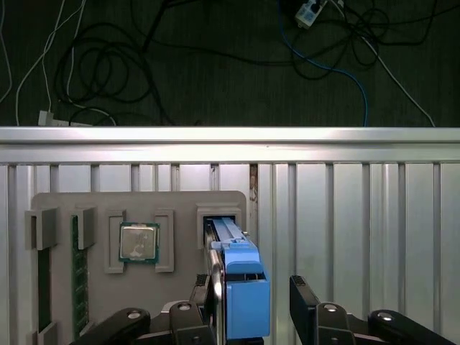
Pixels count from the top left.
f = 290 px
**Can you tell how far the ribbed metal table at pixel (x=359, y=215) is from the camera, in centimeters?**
~30.0cm.

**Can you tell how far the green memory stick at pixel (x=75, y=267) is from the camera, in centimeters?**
~25.0cm.

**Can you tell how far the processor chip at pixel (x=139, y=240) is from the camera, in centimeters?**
~26.5cm.

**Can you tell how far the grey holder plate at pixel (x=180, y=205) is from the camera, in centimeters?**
~27.8cm.

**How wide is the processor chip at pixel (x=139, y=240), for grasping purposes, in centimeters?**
~3.6cm.

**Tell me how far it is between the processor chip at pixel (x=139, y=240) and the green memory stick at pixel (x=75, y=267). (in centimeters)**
~5.9cm.

